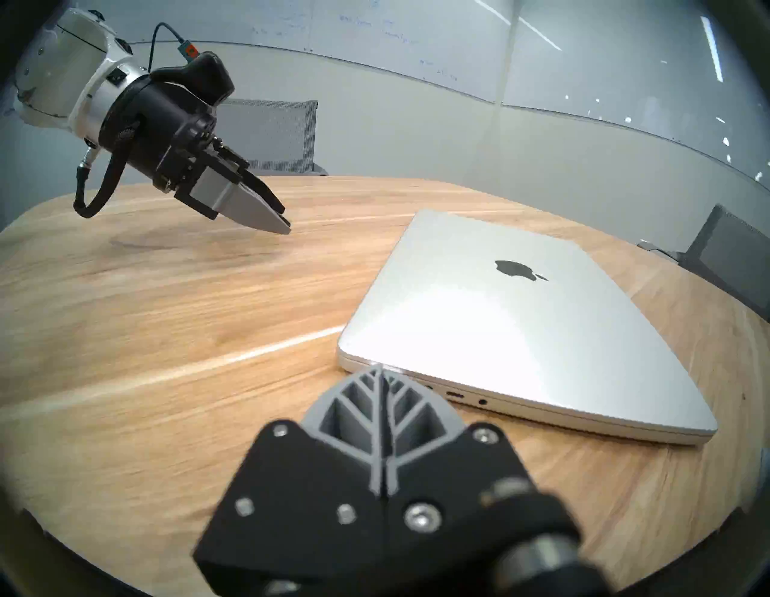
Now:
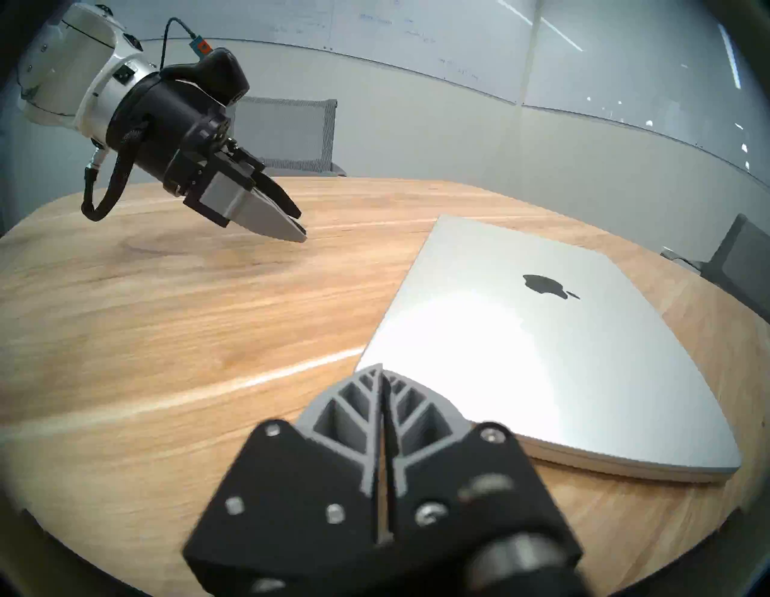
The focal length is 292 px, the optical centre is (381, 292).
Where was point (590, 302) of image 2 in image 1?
[559, 284]
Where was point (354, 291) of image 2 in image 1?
[338, 278]
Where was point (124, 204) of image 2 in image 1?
[114, 204]
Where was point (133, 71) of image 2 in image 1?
[125, 74]
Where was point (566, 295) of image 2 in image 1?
[535, 278]
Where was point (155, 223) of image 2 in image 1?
[143, 221]
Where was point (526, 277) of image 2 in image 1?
[498, 262]
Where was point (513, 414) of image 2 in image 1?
[481, 374]
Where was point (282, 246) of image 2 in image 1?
[268, 240]
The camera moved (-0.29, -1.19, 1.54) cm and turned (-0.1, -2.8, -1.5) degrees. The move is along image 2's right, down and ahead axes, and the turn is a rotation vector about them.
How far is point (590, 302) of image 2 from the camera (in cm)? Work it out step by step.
In image 1: (559, 284)
Lens distortion: too large to triangulate
Depth by eye ~ 21.8 cm
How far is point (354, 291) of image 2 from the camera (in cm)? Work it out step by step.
In image 1: (338, 278)
Lens distortion: small
Without the rotation = (338, 278) rotated by (0.1, 2.8, 1.5) degrees = (353, 277)
Parallax in y = 277 - 291 = -14 px
Pixels from centre = 277 - 292 = -15 px
Depth = (focal length * move down - pixels from centre * move ahead) / parallax = (292 * (-1.19) - (-15) * 1.54) / (-14) = (-347.48 - (-23.1)) / (-14) = -324.38 / (-14) = 23.2 cm
